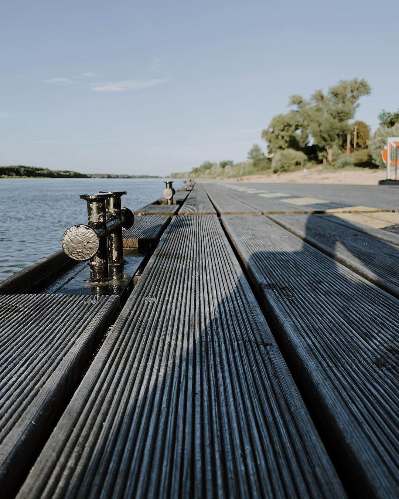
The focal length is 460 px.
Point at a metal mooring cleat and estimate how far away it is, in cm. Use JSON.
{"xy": [100, 235], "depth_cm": 76.4}
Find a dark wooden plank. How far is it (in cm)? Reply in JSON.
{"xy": [227, 201], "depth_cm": 220.4}
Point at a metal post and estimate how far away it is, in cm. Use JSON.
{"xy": [99, 225], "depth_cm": 77.7}
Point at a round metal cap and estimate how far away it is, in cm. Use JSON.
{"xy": [81, 242], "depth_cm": 73.7}
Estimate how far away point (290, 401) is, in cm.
54.4
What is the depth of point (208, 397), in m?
0.551
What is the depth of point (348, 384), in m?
0.565
